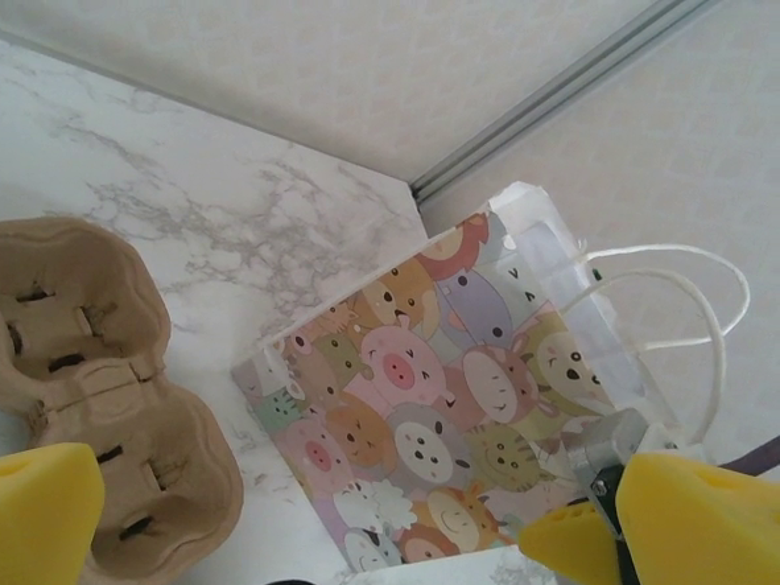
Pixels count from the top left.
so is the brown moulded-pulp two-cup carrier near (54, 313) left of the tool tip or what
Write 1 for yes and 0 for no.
1

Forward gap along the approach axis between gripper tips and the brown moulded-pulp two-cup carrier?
Approximately 20.8 cm.

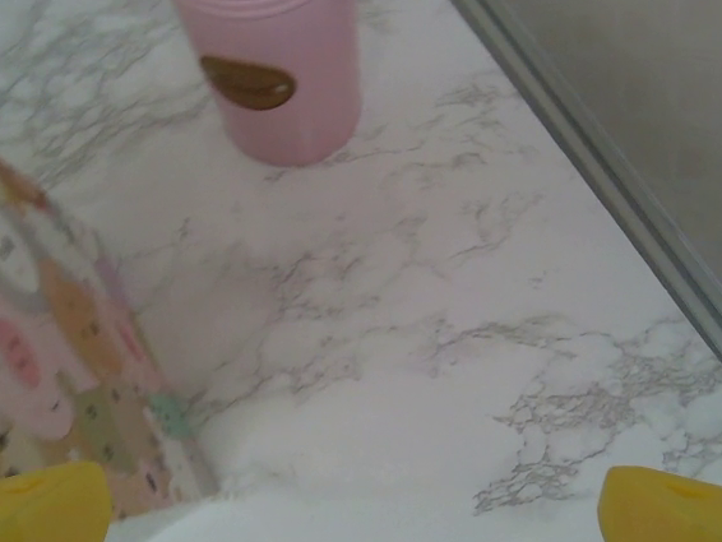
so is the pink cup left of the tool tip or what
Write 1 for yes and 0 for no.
1

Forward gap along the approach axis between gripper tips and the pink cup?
Approximately 22.1 cm.

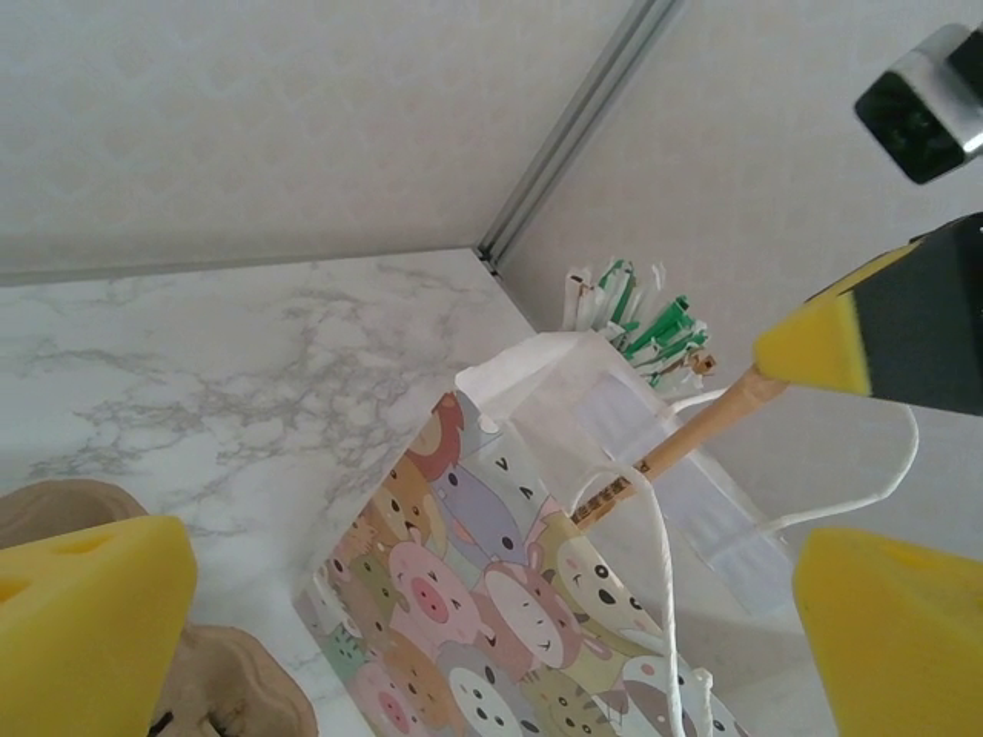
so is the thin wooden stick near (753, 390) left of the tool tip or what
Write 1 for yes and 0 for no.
0

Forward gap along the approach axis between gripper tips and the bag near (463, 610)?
Approximately 12.7 cm.

